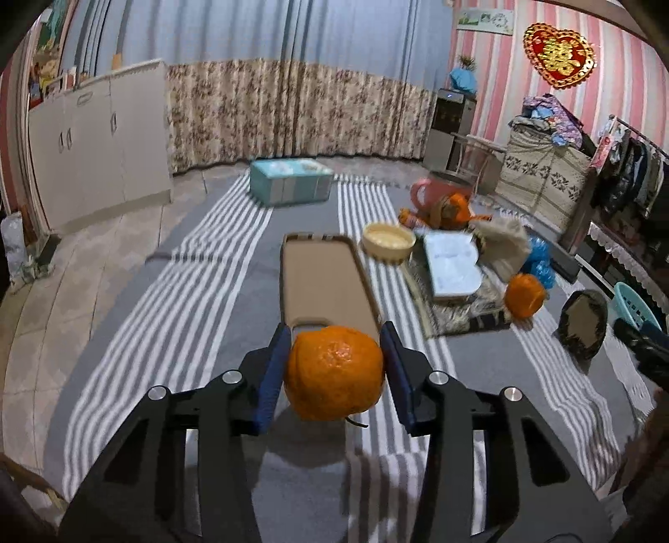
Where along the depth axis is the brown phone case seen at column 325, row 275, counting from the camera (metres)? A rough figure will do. About 0.24 metres
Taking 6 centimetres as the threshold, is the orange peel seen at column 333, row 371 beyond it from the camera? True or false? True
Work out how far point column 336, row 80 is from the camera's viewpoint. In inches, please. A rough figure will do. About 78 inches
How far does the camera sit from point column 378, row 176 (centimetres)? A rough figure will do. About 216 centimetres
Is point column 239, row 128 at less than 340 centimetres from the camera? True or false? True
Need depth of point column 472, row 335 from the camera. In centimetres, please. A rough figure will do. About 20 centimetres
